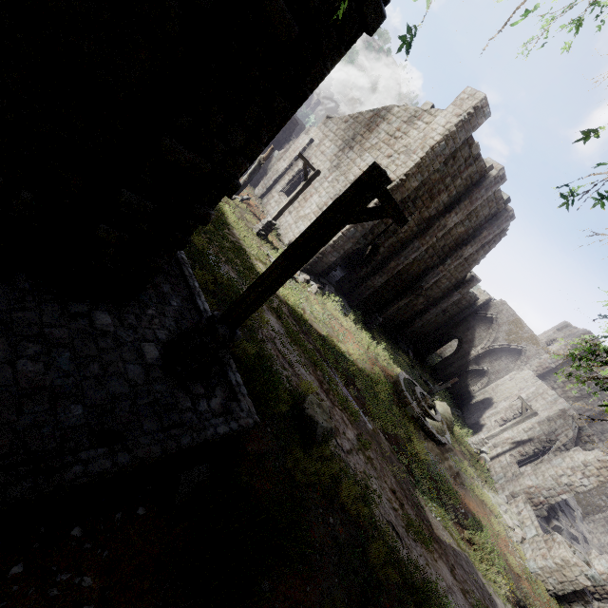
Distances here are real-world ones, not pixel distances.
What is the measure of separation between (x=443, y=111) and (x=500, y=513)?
2025cm

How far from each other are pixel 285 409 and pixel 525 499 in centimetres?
1696

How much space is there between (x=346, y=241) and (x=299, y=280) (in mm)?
3601

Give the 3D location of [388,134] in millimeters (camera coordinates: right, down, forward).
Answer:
(4892, -9866, 17688)

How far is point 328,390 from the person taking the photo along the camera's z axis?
35.2 feet

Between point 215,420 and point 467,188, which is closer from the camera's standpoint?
point 215,420

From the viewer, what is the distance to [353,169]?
61.2ft

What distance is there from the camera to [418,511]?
31.8 ft

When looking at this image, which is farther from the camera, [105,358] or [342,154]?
[342,154]

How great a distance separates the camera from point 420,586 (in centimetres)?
750

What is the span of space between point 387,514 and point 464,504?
21.9 ft

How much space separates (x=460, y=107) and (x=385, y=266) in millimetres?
9295

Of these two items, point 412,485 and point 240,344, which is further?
point 412,485

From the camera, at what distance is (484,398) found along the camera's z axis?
98.6 ft

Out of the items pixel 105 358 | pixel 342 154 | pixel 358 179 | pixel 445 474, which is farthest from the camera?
pixel 342 154

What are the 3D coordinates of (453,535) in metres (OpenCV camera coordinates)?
(5.01, 7.75, 10.18)

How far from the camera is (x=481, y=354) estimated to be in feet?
101

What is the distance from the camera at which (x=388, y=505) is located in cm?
870

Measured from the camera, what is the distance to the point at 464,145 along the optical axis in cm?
1605

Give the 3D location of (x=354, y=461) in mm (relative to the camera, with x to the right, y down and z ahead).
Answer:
(1501, 4643, 8977)

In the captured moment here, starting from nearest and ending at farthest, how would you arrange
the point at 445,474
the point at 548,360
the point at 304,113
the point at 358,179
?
the point at 358,179
the point at 445,474
the point at 548,360
the point at 304,113

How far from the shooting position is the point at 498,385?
3038 centimetres

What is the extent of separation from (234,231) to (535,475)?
21.2 meters
